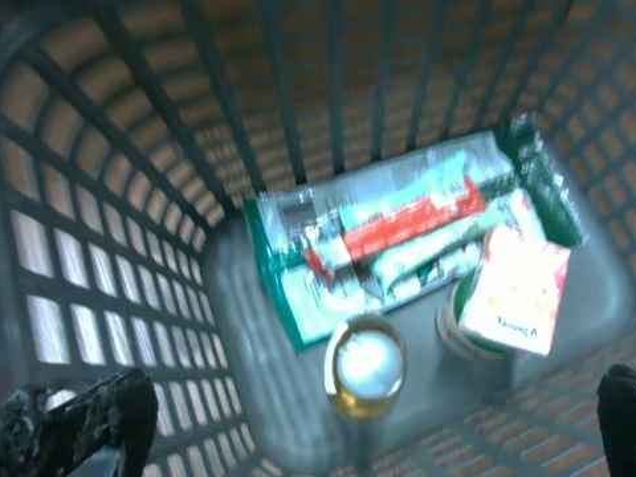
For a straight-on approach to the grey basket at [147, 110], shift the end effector 13.1 cm left and 3.1 cm up.
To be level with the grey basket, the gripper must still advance 17.9 cm.
